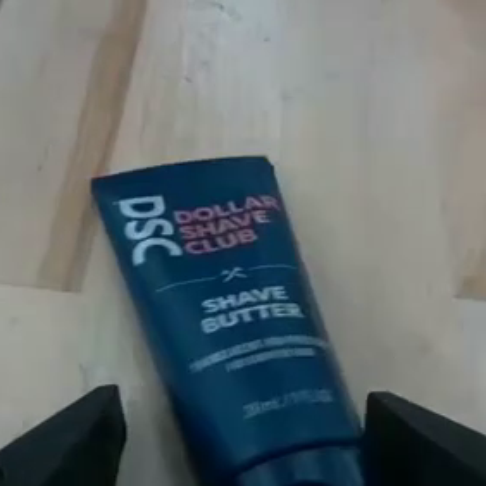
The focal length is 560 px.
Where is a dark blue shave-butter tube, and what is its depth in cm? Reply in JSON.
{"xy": [230, 328], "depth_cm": 9.6}
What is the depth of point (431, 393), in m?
0.119
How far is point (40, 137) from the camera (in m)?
0.142
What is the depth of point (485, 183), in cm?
15.1
